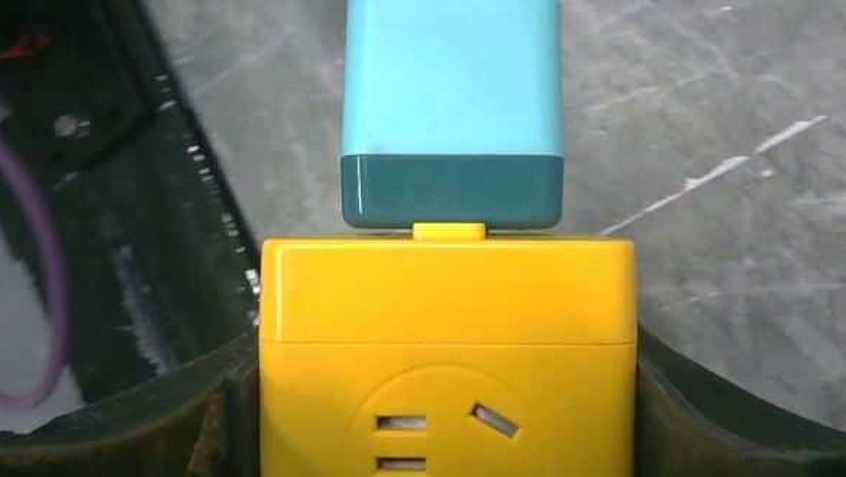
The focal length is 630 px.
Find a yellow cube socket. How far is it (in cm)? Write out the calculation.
Pixel: (448, 337)
Edge pixels: (262, 402), (633, 402)
Size in pixels = 633 - 262 = 371 px
Actual size ≈ 5.6 cm
Depth = focal length · actual size / size in pixels = 630 · 5.6 / 371 = 9.5 cm
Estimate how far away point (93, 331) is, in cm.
30.0
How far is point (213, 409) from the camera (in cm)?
8.2
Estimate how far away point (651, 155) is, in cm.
22.7
